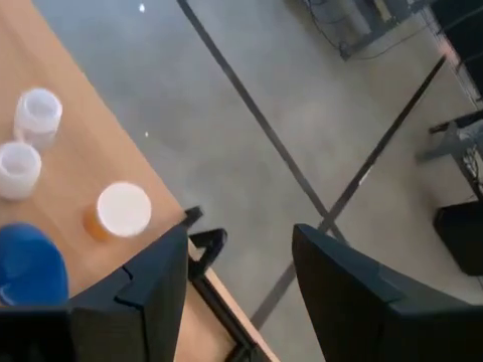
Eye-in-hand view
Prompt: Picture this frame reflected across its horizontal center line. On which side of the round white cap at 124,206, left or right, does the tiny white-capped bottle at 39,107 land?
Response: left

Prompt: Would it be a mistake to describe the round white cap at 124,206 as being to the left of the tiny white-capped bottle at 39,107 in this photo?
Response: yes

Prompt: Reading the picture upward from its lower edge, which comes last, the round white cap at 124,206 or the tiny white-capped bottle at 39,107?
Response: the tiny white-capped bottle

